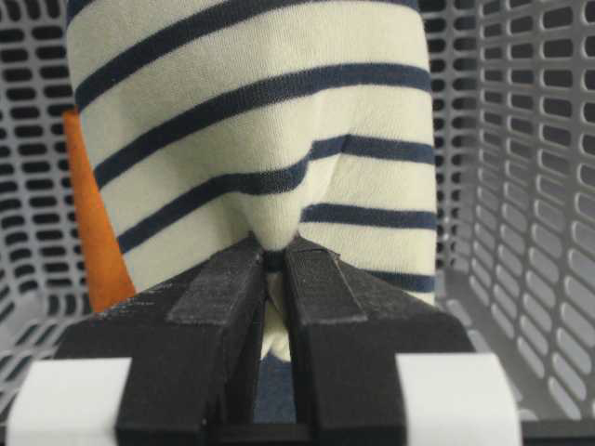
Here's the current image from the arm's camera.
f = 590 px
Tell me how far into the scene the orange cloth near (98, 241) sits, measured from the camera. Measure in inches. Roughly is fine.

14 inches

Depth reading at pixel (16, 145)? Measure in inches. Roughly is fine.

15 inches

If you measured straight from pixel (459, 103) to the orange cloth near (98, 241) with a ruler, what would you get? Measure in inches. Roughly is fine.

10 inches

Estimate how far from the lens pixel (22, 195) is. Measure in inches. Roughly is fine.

15 inches

